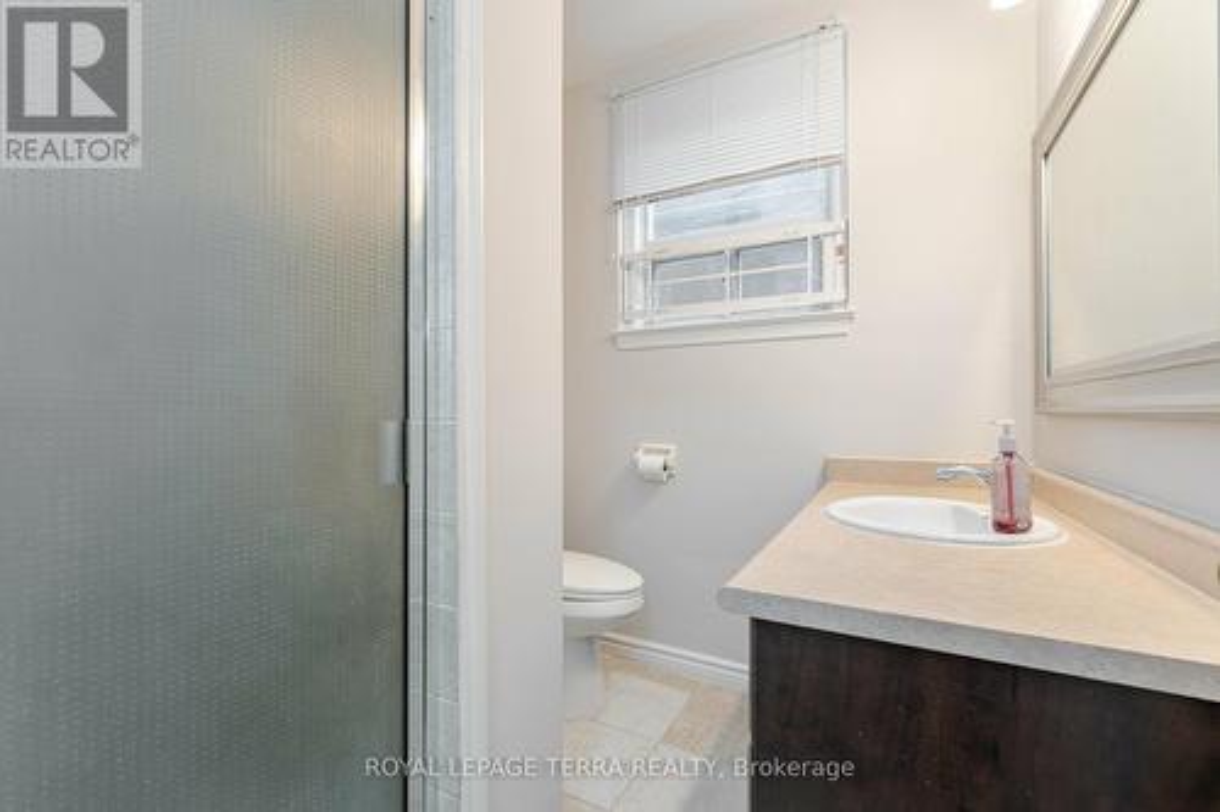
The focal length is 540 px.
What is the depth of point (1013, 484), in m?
1.016
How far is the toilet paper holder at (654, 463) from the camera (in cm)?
201.6
